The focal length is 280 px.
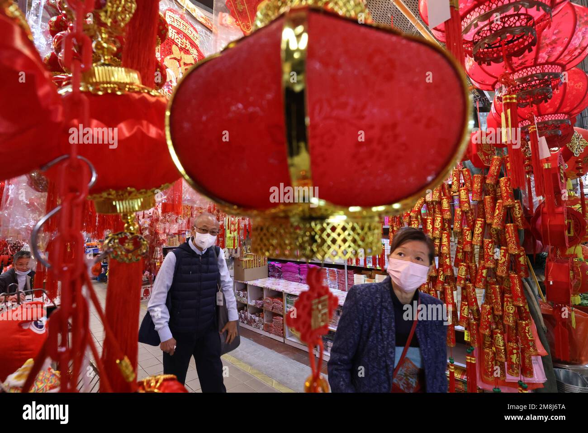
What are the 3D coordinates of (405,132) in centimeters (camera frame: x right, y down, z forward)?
(11, -8, 27)

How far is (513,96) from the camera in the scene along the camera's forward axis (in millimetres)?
1302

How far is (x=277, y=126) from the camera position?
10.6 inches

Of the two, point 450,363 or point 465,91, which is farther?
point 450,363

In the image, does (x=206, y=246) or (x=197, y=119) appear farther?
(x=206, y=246)

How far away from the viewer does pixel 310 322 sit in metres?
0.35

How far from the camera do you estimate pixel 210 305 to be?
1.99 metres

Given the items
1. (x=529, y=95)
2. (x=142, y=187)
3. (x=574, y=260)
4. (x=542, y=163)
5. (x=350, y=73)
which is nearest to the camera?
(x=350, y=73)

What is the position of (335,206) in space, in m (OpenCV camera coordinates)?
(0.04, -0.01, 0.29)

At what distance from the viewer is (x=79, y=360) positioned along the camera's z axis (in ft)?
1.02

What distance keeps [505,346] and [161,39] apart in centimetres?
241

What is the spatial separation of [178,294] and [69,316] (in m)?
1.73

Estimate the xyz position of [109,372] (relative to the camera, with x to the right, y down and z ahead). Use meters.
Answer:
(-0.33, 0.28, 0.51)

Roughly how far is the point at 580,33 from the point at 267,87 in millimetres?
1808

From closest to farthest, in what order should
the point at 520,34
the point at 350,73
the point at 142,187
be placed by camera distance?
the point at 350,73 < the point at 142,187 < the point at 520,34

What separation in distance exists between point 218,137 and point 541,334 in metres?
2.50

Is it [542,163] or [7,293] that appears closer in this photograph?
[7,293]

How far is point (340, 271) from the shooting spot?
3699 millimetres

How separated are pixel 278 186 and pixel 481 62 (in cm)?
143

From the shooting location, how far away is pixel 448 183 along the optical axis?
212cm

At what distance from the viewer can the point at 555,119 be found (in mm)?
1653

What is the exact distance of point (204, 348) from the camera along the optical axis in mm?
1971
